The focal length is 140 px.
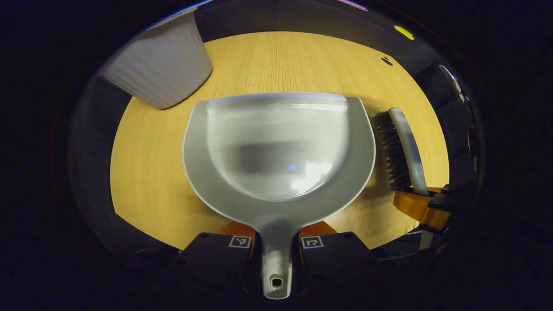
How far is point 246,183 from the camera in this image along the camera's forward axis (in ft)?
0.438

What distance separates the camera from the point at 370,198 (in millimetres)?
138

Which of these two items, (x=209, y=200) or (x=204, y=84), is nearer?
(x=209, y=200)

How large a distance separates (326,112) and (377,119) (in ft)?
0.321

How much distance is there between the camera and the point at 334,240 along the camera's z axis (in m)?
0.067

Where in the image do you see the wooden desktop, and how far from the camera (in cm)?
(276,60), 18.6 cm

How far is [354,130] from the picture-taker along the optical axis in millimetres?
132

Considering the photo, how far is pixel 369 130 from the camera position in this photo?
0.115 metres

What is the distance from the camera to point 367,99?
0.550 ft

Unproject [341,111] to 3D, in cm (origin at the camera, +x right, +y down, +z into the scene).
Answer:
(7.6, -6.1, 14.0)

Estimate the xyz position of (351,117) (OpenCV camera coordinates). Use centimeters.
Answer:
(8.8, -5.3, 13.6)

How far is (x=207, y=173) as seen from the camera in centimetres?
12.4

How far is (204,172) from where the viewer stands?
0.122m

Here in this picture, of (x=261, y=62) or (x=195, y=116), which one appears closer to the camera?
(x=195, y=116)

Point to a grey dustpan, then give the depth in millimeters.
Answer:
(276,151), 138 millimeters

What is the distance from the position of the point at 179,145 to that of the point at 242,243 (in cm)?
16.3

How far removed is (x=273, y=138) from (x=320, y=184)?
2.81 inches

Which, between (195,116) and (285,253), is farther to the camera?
(195,116)

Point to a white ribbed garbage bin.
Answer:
[160, 65]

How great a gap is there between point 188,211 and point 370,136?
231 millimetres

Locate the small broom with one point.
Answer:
(402, 147)
